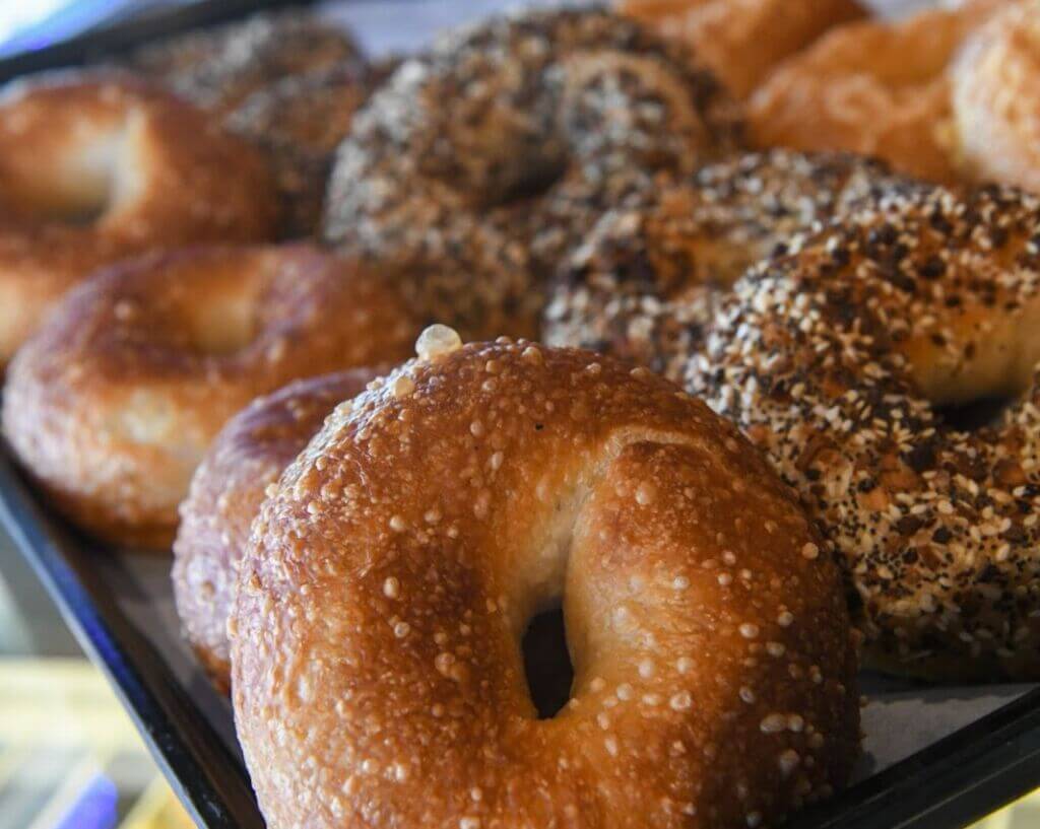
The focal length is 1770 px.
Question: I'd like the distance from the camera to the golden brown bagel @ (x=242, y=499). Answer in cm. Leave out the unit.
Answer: 34.0

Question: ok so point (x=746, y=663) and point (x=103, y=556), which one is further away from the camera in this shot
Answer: point (x=103, y=556)

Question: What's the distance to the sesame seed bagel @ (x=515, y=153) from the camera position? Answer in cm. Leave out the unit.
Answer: 48.1

